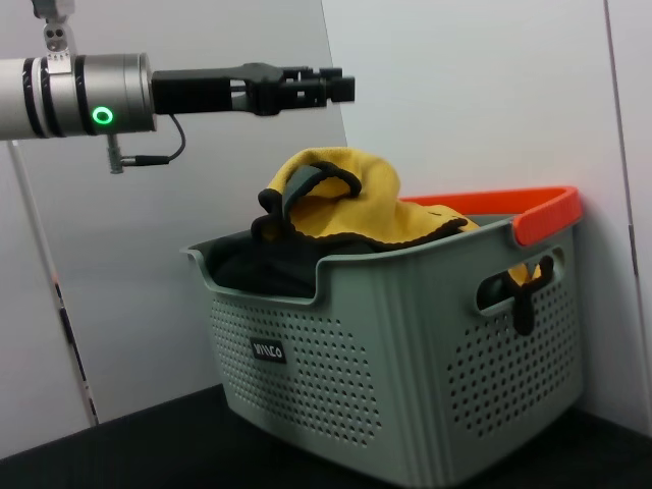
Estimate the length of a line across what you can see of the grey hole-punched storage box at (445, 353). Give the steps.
True span ≈ 34.7 cm
Endpoints: (224, 373), (579, 342)
Span in pixels = √((579 - 224)² + (373 - 342)²) = 356 px
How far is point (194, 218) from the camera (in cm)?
75.4
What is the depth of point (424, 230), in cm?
52.1
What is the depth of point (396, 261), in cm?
41.7
